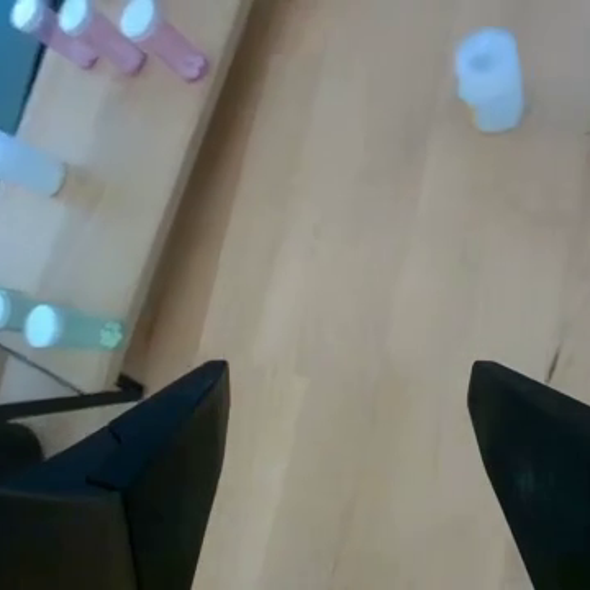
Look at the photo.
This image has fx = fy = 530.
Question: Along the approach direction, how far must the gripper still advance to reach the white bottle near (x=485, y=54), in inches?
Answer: 8.3 inches

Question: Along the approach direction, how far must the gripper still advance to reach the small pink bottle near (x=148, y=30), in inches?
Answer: 10.7 inches

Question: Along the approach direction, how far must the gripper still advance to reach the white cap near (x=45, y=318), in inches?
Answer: 8.1 inches

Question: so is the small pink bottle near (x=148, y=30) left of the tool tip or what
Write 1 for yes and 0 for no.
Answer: 1

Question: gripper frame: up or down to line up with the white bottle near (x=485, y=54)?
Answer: Up

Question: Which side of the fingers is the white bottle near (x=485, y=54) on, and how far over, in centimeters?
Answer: 8.8 centimeters to the right

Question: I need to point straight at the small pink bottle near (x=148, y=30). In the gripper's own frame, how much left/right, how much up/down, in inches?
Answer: 4.2 inches to the left and 4.0 inches up

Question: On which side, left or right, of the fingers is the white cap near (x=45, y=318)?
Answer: Left

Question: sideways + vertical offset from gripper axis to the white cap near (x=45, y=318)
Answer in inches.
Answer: 6.6 inches to the left and 2.6 inches down

